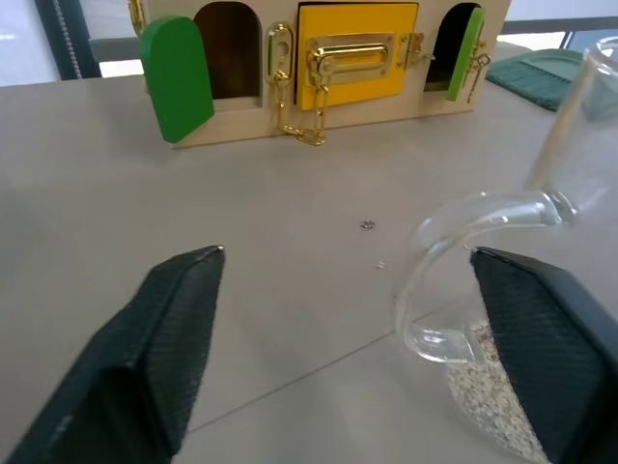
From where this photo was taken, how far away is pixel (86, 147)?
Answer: 27.8 centimeters.
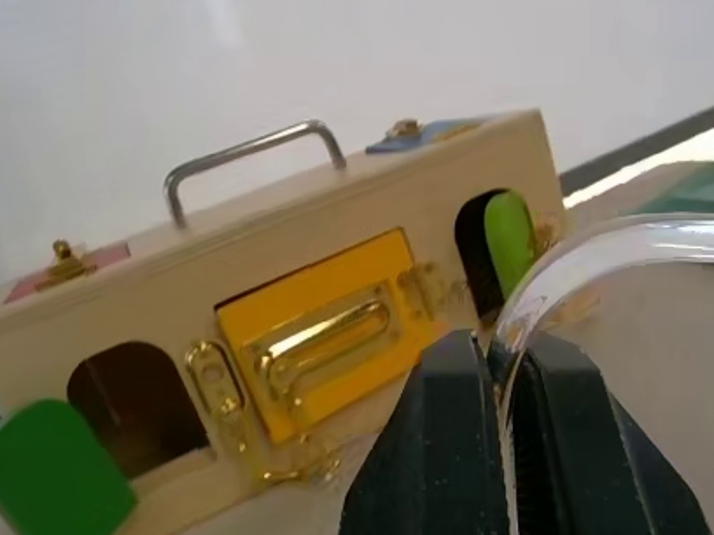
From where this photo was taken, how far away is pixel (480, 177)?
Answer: 37.1 centimeters.
